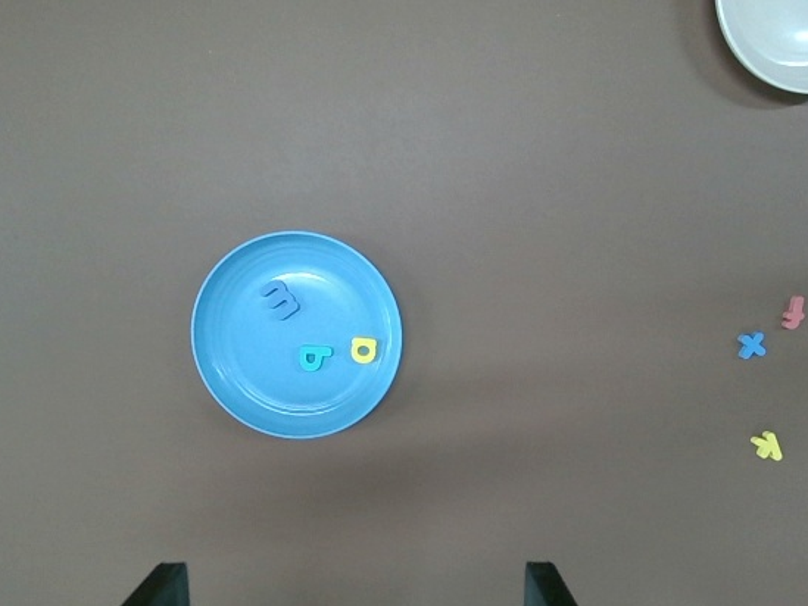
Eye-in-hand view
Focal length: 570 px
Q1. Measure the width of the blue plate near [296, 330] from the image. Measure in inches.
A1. 7.7 in

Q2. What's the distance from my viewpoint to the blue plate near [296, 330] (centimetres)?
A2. 55.4 cm

